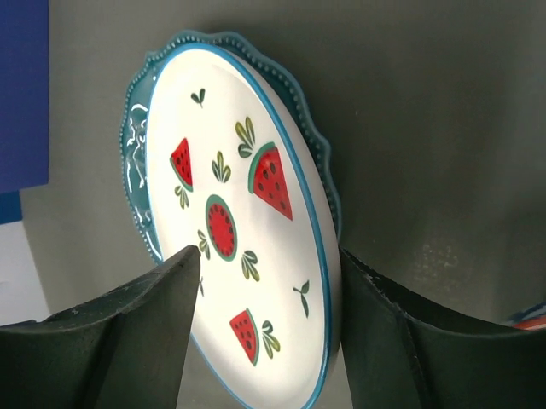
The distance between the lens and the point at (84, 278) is 48 centimeters.
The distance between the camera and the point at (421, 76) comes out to 15 centimeters.
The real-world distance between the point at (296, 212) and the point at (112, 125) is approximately 25 centimeters.
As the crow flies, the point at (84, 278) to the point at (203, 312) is 33 centimeters.
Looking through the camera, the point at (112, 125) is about 32 centimeters away.
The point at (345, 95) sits 17 centimeters from the camera.
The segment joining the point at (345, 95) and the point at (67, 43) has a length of 30 centimeters.
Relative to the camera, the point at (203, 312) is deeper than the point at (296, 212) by 10 centimeters.
